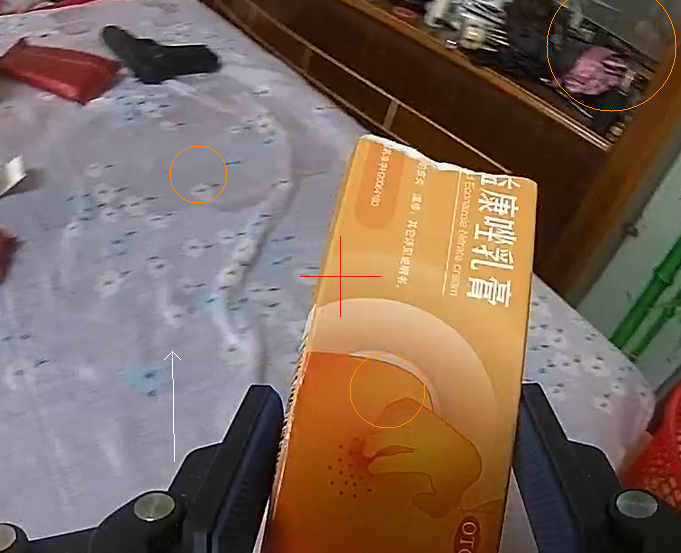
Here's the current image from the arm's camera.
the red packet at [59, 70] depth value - 54.2 cm.
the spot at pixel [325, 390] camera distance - 10.1 cm.
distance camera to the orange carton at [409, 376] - 10.2 cm.
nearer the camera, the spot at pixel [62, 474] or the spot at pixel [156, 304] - The spot at pixel [62, 474].
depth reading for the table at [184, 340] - 36.1 cm.
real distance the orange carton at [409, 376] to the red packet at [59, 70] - 60.8 cm.
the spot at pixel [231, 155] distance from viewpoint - 53.0 cm.
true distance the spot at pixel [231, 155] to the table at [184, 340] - 23.4 cm.
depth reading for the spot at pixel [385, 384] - 10.1 cm.
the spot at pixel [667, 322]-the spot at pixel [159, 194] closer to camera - The spot at pixel [159, 194].
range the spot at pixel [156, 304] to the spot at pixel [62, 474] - 14.2 cm.
